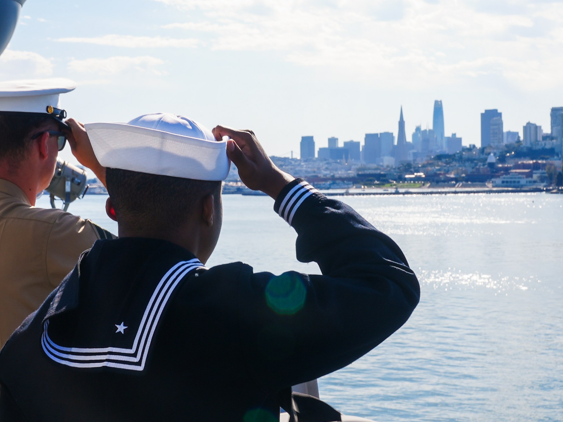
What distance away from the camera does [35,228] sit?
2.64 m

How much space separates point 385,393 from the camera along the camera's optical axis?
16.5m

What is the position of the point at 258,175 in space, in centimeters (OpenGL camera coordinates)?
(-5, 9, -196)

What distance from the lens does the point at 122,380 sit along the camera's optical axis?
5.39 ft

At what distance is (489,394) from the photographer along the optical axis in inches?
639

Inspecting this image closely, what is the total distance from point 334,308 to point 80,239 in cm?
125

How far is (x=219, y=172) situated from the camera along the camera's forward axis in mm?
1768

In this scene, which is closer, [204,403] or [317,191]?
[204,403]

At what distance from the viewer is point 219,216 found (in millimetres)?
1867

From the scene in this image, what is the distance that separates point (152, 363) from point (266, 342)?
9.0 inches

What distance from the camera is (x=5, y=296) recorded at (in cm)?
262

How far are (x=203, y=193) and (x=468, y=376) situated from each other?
673 inches

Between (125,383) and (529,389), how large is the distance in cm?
1623

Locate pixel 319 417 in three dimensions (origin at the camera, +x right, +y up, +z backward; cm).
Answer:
(10, -56, -225)

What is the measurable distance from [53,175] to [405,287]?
216cm

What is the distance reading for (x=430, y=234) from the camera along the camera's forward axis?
221 feet

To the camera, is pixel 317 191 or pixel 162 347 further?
pixel 317 191

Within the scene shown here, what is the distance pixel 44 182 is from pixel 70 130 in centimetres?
28

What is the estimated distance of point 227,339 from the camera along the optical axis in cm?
162

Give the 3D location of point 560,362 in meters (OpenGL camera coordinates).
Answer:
(6.60, -3.60, -19.38)
